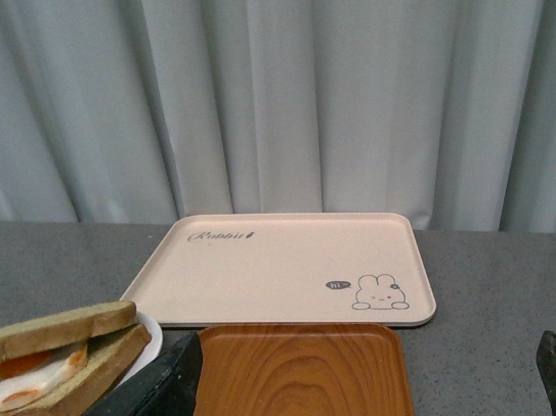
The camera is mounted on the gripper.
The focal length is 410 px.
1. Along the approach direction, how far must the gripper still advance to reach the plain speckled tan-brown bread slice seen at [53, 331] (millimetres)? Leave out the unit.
185
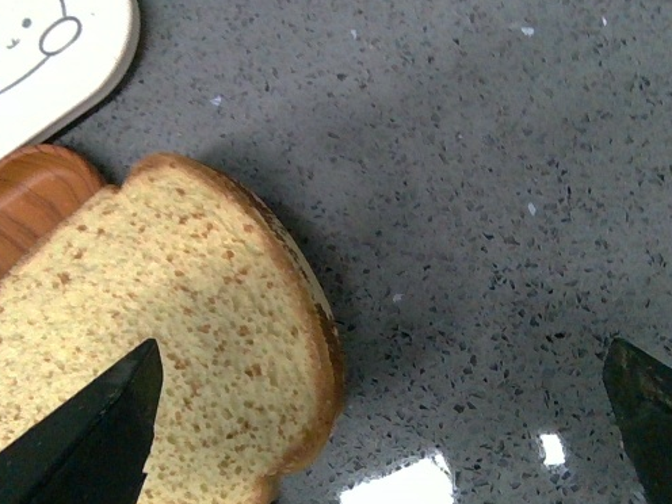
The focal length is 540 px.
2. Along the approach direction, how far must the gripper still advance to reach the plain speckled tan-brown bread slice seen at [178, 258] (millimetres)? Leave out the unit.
56
